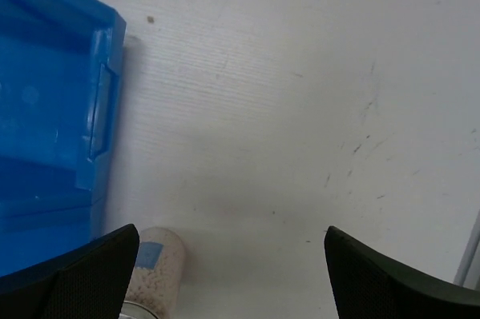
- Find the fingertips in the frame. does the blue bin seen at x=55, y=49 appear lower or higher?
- The blue bin seen at x=55, y=49 is higher in the frame.
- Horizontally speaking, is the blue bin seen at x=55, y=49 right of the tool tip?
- no
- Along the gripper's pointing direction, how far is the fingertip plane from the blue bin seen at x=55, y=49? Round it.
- About 19 cm, forward only.
